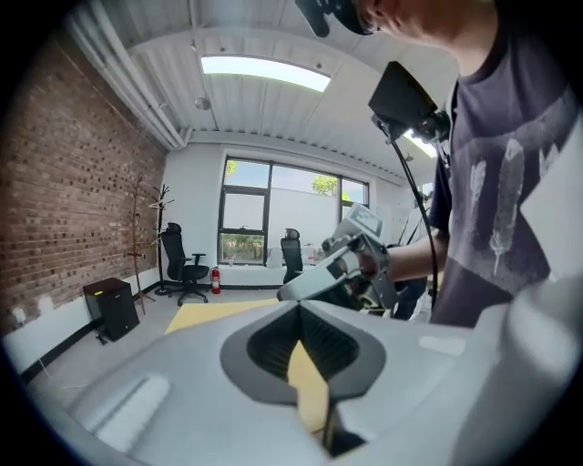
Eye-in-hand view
the point at (363, 153) observed depth:
249 centimetres
the point at (286, 169) distance from viewpoint:
276 centimetres
the point at (209, 118) camera range:
163 centimetres
depth to the point at (209, 197):
214 centimetres
more remote of the point at (200, 256) and the point at (276, 278):
The point at (276, 278)
estimated depth of the point at (250, 120):
180 centimetres
distance between the point at (363, 153) and the point at (200, 256):
372 centimetres
